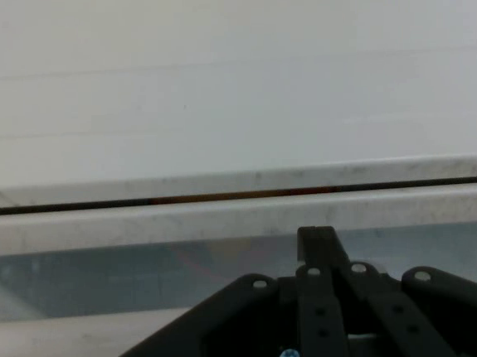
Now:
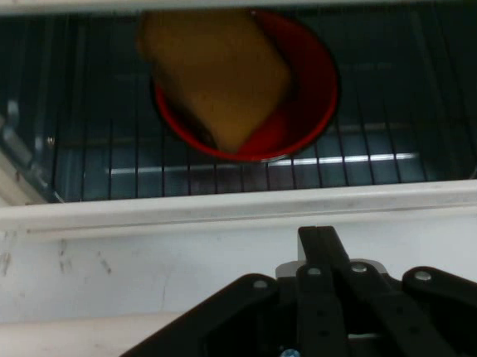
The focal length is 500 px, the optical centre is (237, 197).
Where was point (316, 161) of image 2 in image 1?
hidden
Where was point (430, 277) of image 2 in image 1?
on the gripper
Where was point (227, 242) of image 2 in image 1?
hidden
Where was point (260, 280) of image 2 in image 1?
on the gripper
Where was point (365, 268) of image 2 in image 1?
on the gripper
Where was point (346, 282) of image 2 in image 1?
on the gripper
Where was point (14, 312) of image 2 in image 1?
out of view
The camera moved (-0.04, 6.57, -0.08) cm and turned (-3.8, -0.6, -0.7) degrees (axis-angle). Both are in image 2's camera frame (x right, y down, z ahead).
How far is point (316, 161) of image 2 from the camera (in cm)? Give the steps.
In image 1: hidden, so can't triangulate
Depth by eye ≈ 45.9 cm
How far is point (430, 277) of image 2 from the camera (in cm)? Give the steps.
In image 1: it moves with the camera, so can't triangulate
Depth by eye ≈ 14.4 cm
